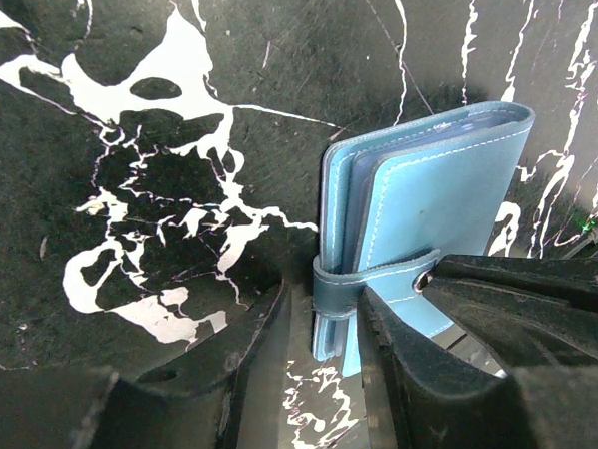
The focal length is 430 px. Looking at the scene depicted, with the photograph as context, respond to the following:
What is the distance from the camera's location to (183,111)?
9.6 centimetres

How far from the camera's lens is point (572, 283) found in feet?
0.391

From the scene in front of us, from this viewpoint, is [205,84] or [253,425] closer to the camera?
[253,425]

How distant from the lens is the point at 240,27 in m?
0.092

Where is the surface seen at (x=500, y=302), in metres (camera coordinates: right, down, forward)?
(0.061, 0.023, 0.126)

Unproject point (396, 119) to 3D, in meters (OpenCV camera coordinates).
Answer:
(0.030, -0.032, 0.132)

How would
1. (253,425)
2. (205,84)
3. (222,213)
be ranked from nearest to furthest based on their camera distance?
(253,425) < (205,84) < (222,213)

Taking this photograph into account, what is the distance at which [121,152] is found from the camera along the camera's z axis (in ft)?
0.309

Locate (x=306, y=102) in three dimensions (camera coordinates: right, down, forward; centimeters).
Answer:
(0.2, -3.1, 11.1)

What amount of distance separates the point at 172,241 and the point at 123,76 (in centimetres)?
4.3

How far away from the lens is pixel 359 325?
0.123m

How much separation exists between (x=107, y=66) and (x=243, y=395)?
64mm

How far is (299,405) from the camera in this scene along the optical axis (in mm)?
209

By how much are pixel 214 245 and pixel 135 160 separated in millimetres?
34

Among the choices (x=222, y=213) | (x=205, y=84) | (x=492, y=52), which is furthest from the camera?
(x=492, y=52)

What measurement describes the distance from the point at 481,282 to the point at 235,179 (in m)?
0.087

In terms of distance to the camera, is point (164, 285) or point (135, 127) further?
point (164, 285)

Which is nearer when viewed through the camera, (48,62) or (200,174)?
(48,62)

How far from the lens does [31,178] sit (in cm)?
8.8

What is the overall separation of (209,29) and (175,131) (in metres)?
0.023

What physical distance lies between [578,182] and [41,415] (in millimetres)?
281

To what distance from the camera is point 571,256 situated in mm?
320

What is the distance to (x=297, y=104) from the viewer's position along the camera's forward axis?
0.110 metres
